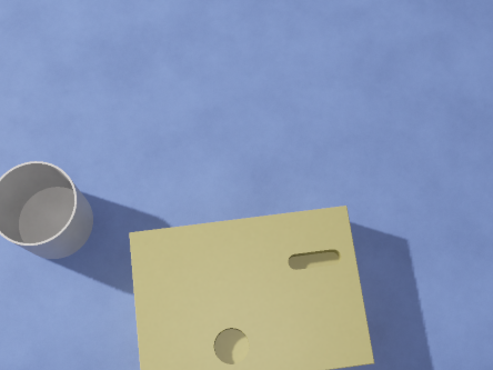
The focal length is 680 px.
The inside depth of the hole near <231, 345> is 0.4in.
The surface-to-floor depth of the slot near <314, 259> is 0.4in.
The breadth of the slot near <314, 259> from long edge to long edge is 0.5in.
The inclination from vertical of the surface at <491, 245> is 90 degrees.
